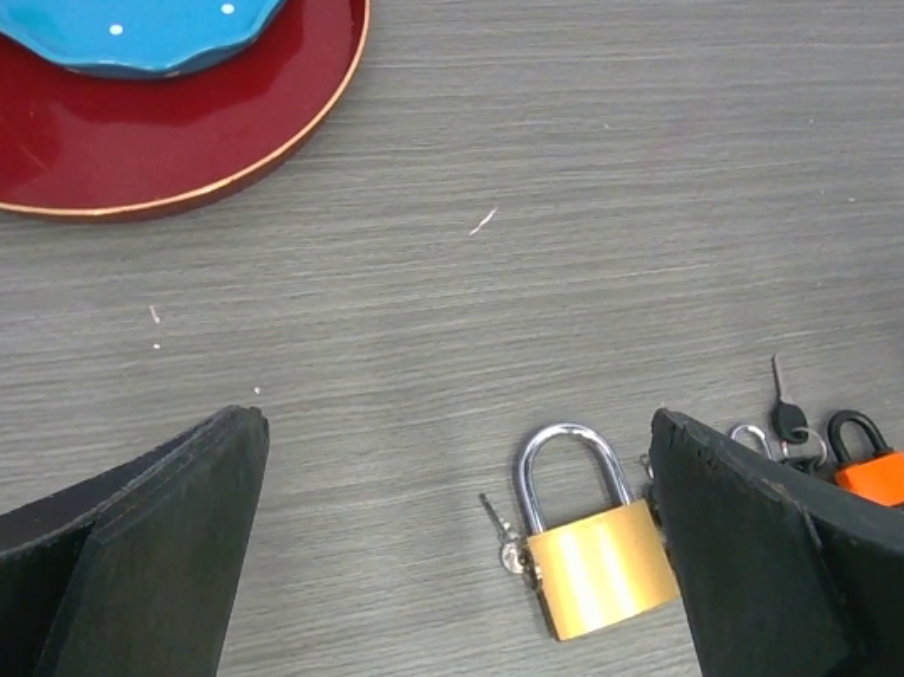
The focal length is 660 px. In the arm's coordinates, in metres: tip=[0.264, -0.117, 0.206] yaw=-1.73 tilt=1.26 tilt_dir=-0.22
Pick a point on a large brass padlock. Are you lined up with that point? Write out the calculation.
Large brass padlock: at (600, 566)
Spot straight below the gripper: (399, 526)
Gap right in the picture: about 0.093 m
Gap up in the picture: about -0.020 m
Picture right, in the arm's axes = (cos(yaw), sin(yaw)) = (cos(-1.73), sin(-1.73)) = (-0.159, -0.987)
Picture up, in the arm's axes = (-sin(yaw), cos(yaw)) = (0.987, -0.159)
Move = gap right * picture right + gap up * picture up = 0.093 * (-0.159, -0.987) + (-0.020) * (0.987, -0.159) = (-0.035, -0.089) m
Goal = tip + move = (0.264, -0.117) + (-0.035, -0.089) = (0.229, -0.206) m
Length of the move = sqrt((-0.035)^2 + (-0.089)^2) = 0.096 m
Lined up (within 0.02 m)? 0.096 >= 0.02, so no
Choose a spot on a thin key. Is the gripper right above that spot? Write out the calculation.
Thin key: at (787, 419)
Spot straight below the gripper: (399, 526)
Gap right in the picture: about 0.216 m
Gap up in the picture: about 0.060 m
Picture right, in the arm's axes = (cos(yaw), sin(yaw)) = (cos(-1.73), sin(-1.73)) = (-0.159, -0.987)
Picture up, in the arm's axes = (-sin(yaw), cos(yaw)) = (0.987, -0.159)
Move = gap right * picture right + gap up * picture up = 0.216 * (-0.159, -0.987) + 0.060 * (0.987, -0.159) = (0.025, -0.223) m
Goal = tip + move = (0.264, -0.117) + (0.025, -0.223) = (0.289, -0.340) m
Length of the move = sqrt(0.025^2 + (-0.223)^2) = 0.224 m
Lined up (within 0.02 m)? 0.224 >= 0.02, so no
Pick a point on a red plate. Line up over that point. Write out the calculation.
Red plate: at (37, 138)
Spot straight below the gripper: (399, 526)
Gap right in the picture: about -0.203 m
Gap up in the picture: about 0.200 m
Picture right, in the arm's axes = (cos(yaw), sin(yaw)) = (cos(-1.73), sin(-1.73)) = (-0.159, -0.987)
Picture up, in the arm's axes = (-sin(yaw), cos(yaw)) = (0.987, -0.159)
Move = gap right * picture right + gap up * picture up = -0.203 * (-0.159, -0.987) + 0.200 * (0.987, -0.159) = (0.230, 0.169) m
Goal = tip + move = (0.264, -0.117) + (0.230, 0.169) = (0.494, 0.052) m
Length of the move = sqrt(0.230^2 + 0.169^2) = 0.285 m
Lined up before moving (within 0.02 m)? 0.285 >= 0.02, so no
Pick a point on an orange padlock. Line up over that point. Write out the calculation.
Orange padlock: at (884, 479)
Spot straight below the gripper: (399, 526)
Gap right in the picture: about 0.259 m
Gap up in the picture: about 0.023 m
Picture right, in the arm's axes = (cos(yaw), sin(yaw)) = (cos(-1.73), sin(-1.73)) = (-0.159, -0.987)
Picture up, in the arm's axes = (-sin(yaw), cos(yaw)) = (0.987, -0.159)
Move = gap right * picture right + gap up * picture up = 0.259 * (-0.159, -0.987) + 0.023 * (0.987, -0.159) = (-0.018, -0.259) m
Goal = tip + move = (0.264, -0.117) + (-0.018, -0.259) = (0.246, -0.376) m
Length of the move = sqrt((-0.018)^2 + (-0.259)^2) = 0.260 m
Lined up before moving (within 0.02 m)? 0.260 >= 0.02, so no
